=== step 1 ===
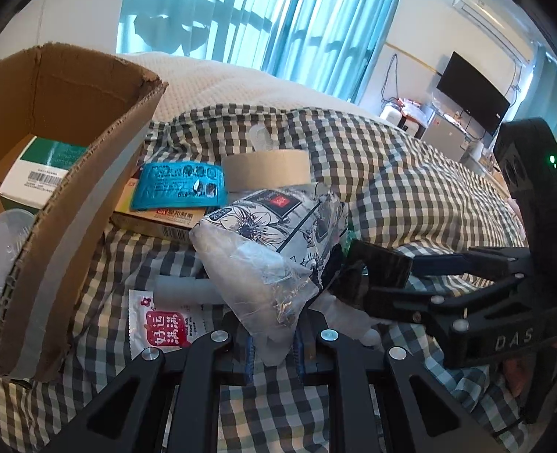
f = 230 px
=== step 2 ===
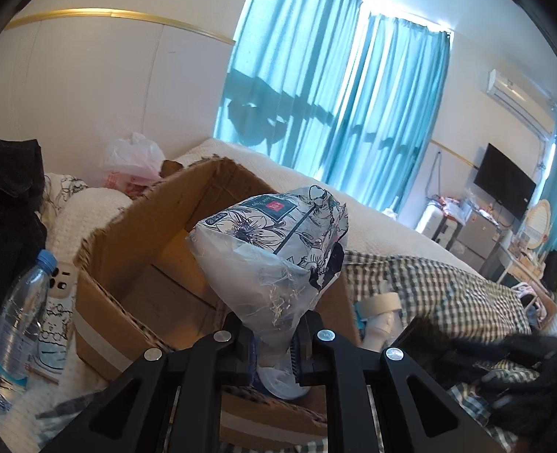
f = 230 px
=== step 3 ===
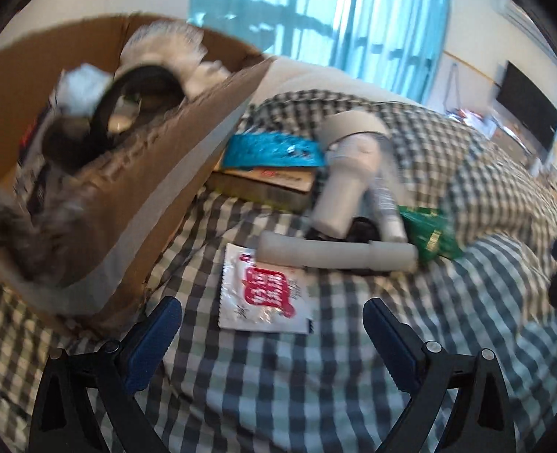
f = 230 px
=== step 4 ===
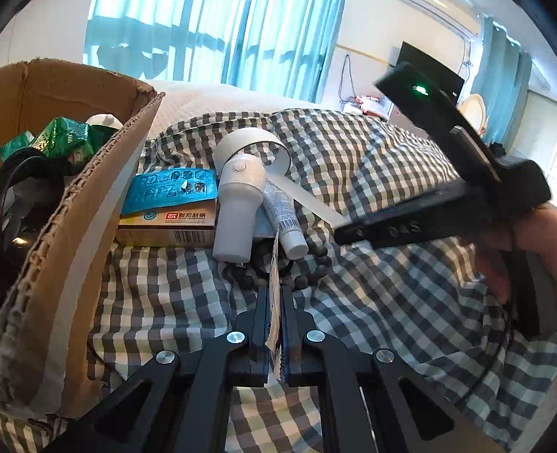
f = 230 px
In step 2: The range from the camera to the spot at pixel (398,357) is 6.0cm.
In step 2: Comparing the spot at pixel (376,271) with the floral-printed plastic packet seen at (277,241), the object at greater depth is the spot at pixel (376,271).
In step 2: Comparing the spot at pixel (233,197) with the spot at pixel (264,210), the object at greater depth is the spot at pixel (233,197).
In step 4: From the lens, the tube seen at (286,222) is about 20.4cm away.
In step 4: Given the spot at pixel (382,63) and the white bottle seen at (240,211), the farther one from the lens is the spot at pixel (382,63).
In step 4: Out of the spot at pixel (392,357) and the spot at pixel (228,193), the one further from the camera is the spot at pixel (228,193).
